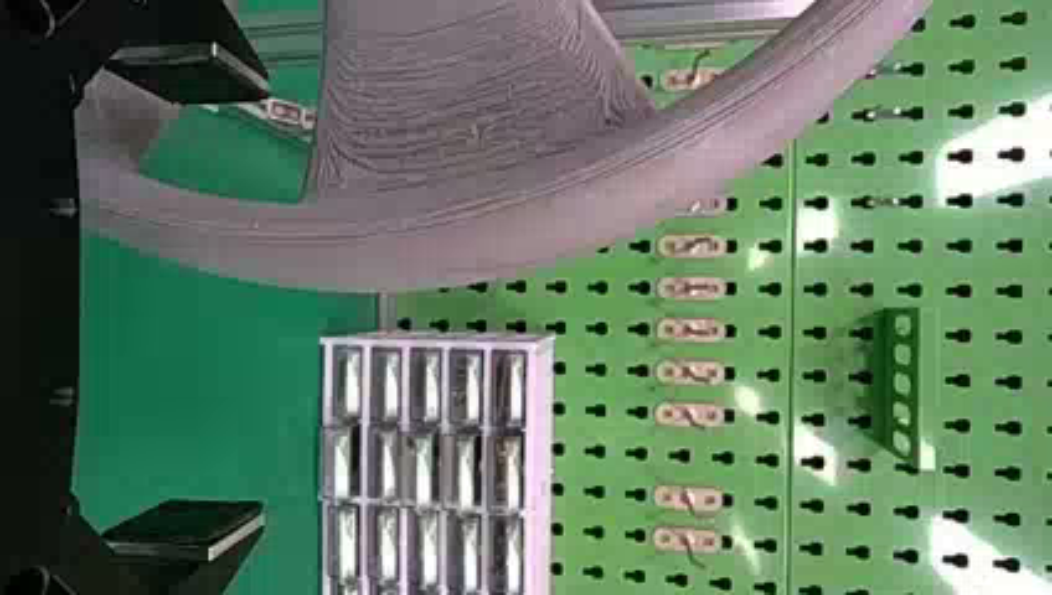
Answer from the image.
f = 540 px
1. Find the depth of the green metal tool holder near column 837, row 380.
~23.9 inches.
